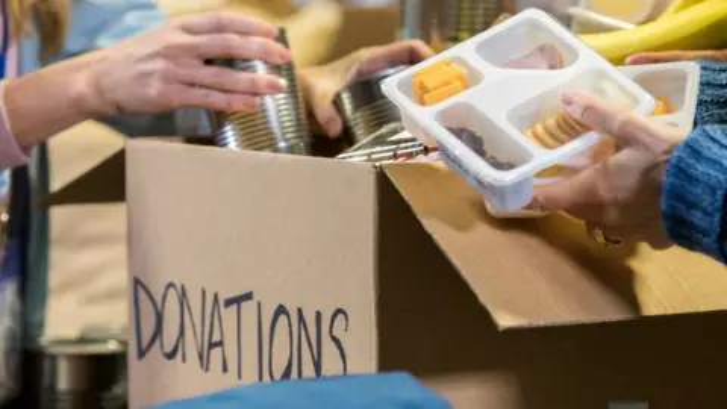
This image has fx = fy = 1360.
1. The ribbed can at 270,114 closer than 100cm to the lens?
1. Yes
2. No
2.
2. The clear plastic container at 512,103 is how far from the camera?
1. 58cm
2. 101cm
2.
3. At what distance from the camera does the orange vegetable at 438,82 appear?
1. 47cm
2. 21cm
3. 10cm
4. 103cm
4.
4. What's the depth to the spot at pixel 465,53?
1. 73cm
2. 106cm
3. 50cm
2.
5. If you measured straight from the clear plastic container at 512,103 to the orange vegetable at 438,82 with a ruler, what would you get?
1. 6cm
2. 10cm
1.
6. What distance is the spot at pixel 600,221 from the camera at?
1. 265cm
2. 163cm
3. 101cm
3.
7. Estimate the distance between the camera and the spot at pixel 282,274.
1. 46cm
2. 113cm
3. 72cm
4. 178cm
2.
8. Please estimate how far the ribbed can at 270,114 lies from the spot at pixel 373,235.
1. 28cm
2. 42cm
1.
